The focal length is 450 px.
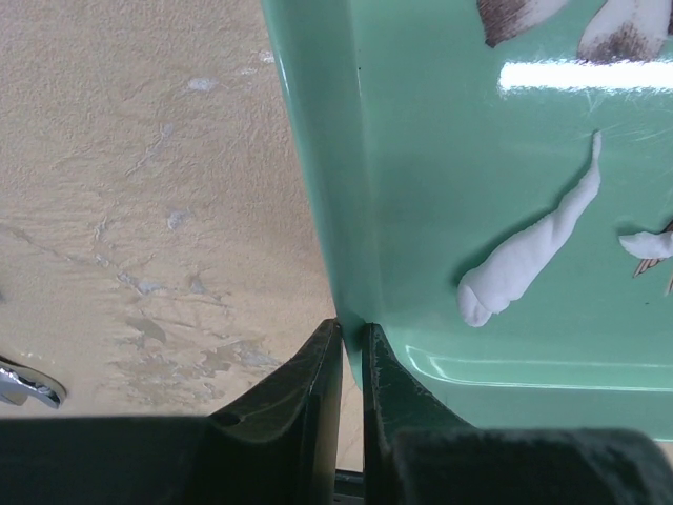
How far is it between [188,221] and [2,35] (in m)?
0.064

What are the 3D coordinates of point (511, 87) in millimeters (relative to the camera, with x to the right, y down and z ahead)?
(39, -36, 97)

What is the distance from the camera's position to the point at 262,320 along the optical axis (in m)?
0.191

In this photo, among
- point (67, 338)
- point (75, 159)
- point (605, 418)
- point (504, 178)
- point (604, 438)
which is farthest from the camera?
point (67, 338)

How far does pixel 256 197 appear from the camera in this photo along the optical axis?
140 mm

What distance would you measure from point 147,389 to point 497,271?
0.216 metres

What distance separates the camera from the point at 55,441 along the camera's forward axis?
35 millimetres

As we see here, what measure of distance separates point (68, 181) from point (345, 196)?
0.293 ft

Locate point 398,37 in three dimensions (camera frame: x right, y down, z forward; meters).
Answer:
(0.013, -0.046, 0.095)

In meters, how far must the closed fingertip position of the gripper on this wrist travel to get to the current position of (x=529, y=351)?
0.067

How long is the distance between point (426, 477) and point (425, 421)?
4.2cm

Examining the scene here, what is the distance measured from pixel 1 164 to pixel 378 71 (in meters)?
0.123

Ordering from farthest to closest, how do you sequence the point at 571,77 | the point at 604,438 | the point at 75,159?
the point at 75,159, the point at 571,77, the point at 604,438

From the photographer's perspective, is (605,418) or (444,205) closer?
(444,205)

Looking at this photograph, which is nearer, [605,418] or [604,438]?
[604,438]

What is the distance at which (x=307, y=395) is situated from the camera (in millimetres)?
85

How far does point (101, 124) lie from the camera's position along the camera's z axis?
0.130 m

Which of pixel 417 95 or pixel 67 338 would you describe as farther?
pixel 67 338

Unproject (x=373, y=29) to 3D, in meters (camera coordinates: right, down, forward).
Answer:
(0.008, -0.047, 0.095)

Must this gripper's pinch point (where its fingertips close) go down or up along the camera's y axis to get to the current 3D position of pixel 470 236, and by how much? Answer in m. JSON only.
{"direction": "up", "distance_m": 0.030}

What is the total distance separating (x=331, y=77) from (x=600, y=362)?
13.8 centimetres

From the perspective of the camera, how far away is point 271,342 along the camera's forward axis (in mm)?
203

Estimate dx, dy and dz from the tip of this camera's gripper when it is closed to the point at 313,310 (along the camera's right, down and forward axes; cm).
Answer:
(-1.4, -0.3, 3.2)

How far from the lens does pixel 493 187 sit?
0.115 meters

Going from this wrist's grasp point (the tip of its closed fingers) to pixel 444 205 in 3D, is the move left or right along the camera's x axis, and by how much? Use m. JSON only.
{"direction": "right", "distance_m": 0.024}

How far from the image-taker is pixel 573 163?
106mm

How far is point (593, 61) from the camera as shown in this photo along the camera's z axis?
0.292ft
